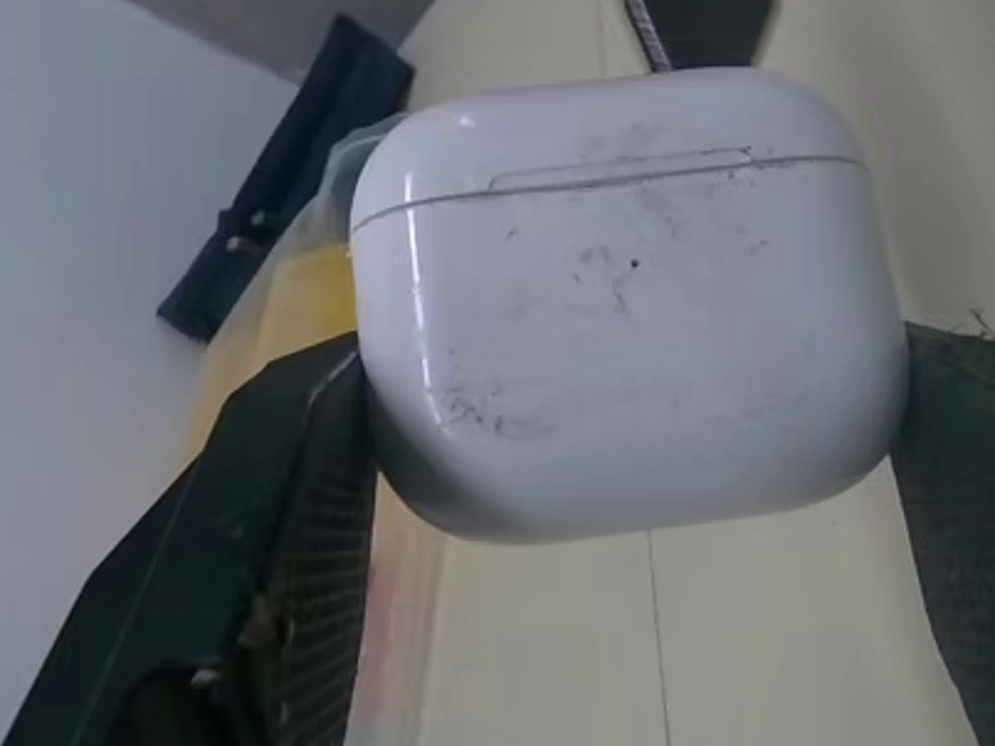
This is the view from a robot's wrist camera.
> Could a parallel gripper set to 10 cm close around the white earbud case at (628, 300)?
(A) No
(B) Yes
(B)
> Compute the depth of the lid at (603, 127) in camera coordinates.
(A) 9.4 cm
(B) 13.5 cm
(A)
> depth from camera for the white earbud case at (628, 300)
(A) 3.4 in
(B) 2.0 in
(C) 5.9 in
(A)
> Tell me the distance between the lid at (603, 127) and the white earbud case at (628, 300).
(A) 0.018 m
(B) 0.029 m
(A)
